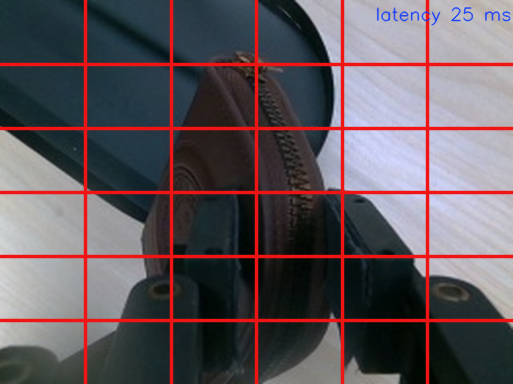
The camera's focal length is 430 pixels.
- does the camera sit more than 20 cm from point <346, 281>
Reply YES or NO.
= NO.
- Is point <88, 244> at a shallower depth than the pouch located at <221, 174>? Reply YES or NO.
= NO.
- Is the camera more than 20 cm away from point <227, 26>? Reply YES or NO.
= YES.
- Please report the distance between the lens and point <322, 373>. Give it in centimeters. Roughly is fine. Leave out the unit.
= 27
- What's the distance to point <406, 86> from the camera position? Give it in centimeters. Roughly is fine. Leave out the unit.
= 26
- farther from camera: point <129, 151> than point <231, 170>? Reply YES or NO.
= YES.
